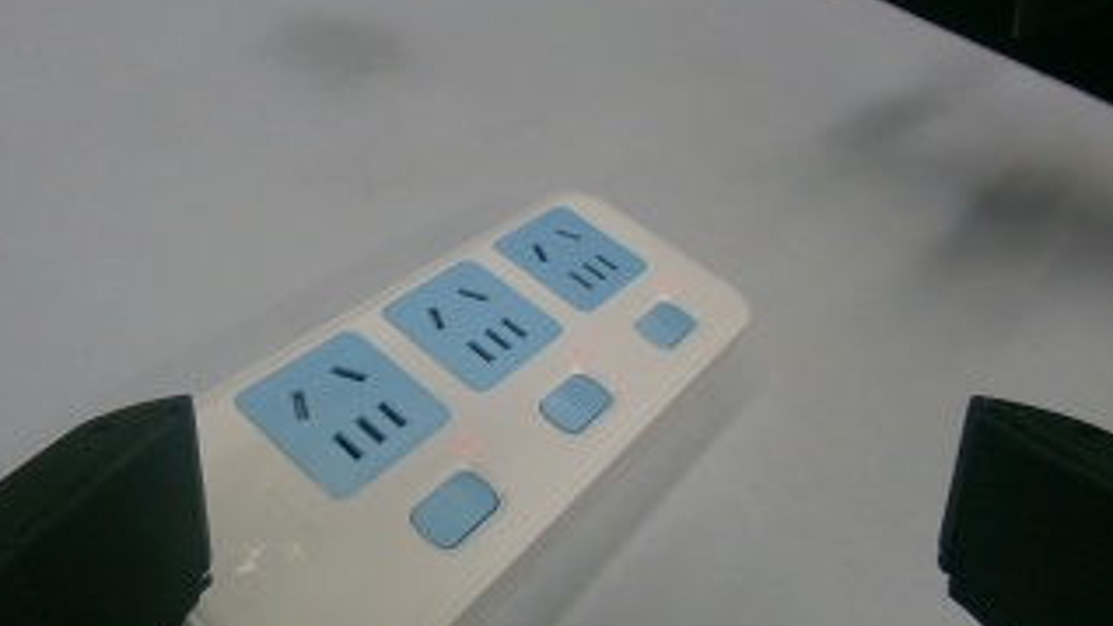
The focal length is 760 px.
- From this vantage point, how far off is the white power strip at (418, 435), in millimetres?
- About 166 millimetres.
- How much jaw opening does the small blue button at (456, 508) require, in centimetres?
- About 1.2 centimetres.
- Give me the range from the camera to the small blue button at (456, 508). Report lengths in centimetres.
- About 15.6 centimetres.
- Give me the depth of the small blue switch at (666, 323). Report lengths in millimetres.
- About 206 millimetres.
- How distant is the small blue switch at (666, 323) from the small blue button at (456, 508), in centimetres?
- About 8.4 centimetres.
